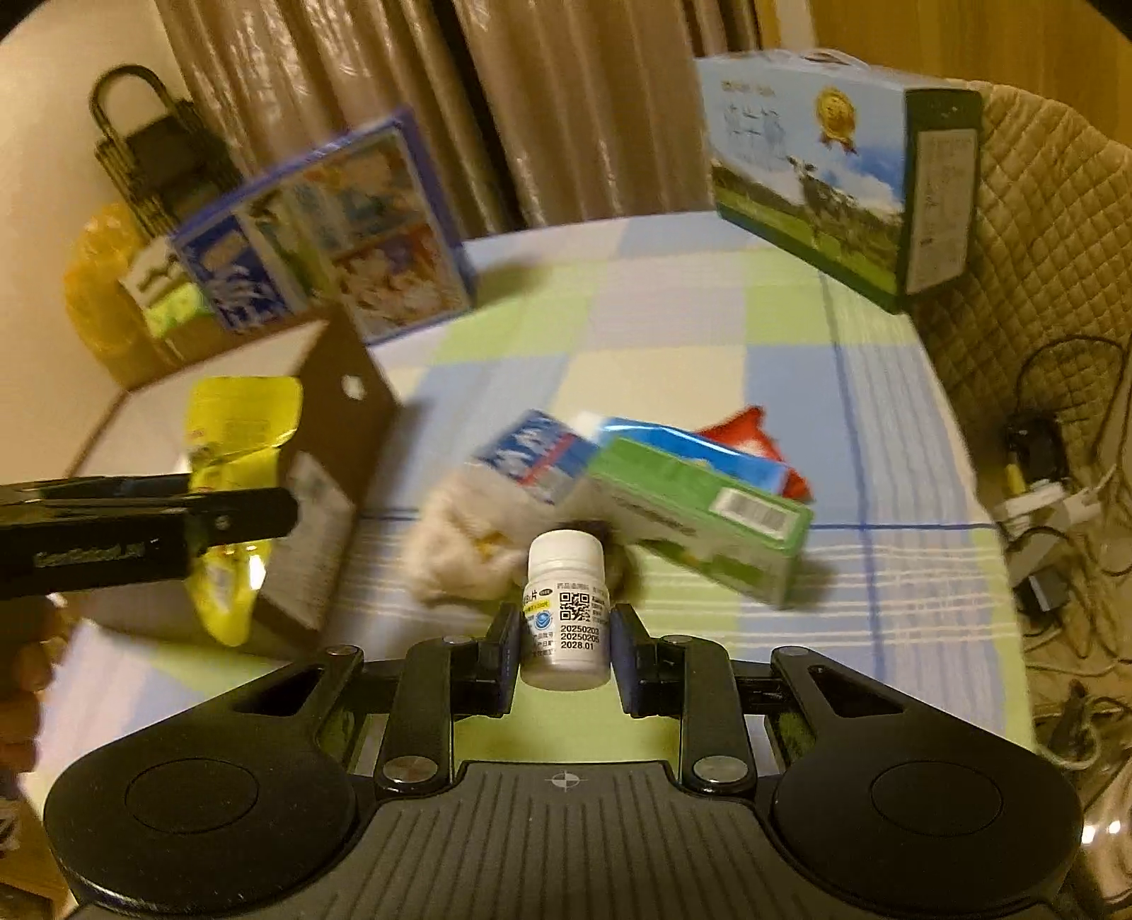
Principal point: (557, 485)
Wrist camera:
in camera coordinates (x right, y down, z forward), what is the position of the white pill bottle? use centimeters. -> (0.1, 2.7, 13.5)
